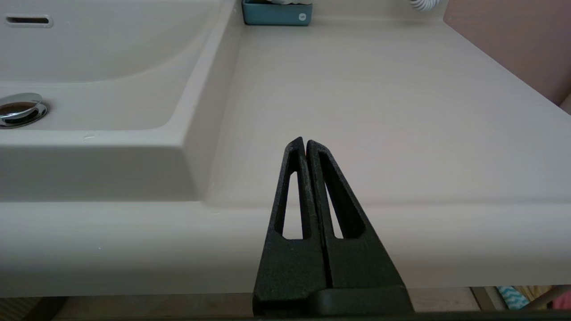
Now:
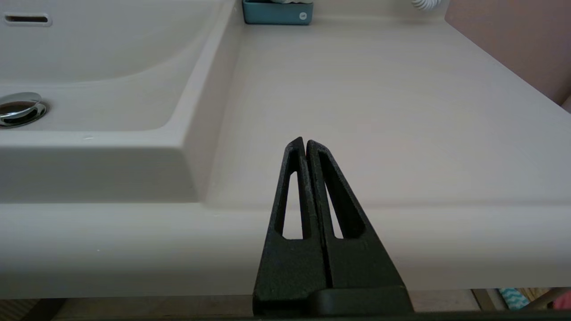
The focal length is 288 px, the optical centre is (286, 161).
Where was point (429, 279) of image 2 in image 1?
[428, 277]
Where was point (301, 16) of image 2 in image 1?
[301, 17]
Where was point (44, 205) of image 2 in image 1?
[46, 203]
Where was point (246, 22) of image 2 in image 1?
[246, 23]
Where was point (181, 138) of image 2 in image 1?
[181, 137]
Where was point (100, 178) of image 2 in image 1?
[101, 176]
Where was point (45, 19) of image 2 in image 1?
[46, 20]
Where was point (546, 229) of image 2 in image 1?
[543, 227]
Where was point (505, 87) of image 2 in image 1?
[503, 87]
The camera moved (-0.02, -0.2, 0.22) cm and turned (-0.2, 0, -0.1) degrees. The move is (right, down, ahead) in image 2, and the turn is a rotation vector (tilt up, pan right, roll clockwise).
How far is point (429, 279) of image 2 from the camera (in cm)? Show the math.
Same point in image 1: (428, 277)
Lens distortion: small
Without the rotation = (428, 277) rotated by (0.2, 0, 0.1) degrees = (428, 276)
Shift in y = 276 − 279 = -3 px, too small to triangulate
Depth ≈ 22.8 cm
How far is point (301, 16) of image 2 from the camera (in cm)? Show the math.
Same point in image 1: (301, 17)
Lens distortion: small
Without the rotation = (301, 17) rotated by (0.2, 0, 0.1) degrees = (301, 16)
Shift in x = 301 − 301 = 0 px, too small to triangulate
Depth ≈ 50.2 cm
